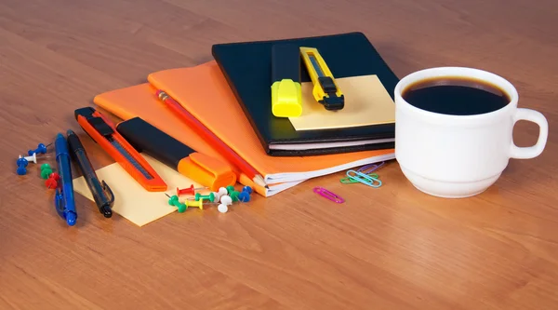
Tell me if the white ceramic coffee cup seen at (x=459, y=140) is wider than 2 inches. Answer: Yes
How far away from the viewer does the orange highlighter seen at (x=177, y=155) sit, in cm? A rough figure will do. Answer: 101 centimetres
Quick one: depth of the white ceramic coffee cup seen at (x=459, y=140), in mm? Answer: 928 millimetres
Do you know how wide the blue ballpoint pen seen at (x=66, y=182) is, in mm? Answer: 13 millimetres
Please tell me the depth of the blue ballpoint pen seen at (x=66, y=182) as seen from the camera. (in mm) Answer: 982 millimetres
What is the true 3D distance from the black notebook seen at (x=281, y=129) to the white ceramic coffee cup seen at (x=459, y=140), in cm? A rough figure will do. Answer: 15 centimetres
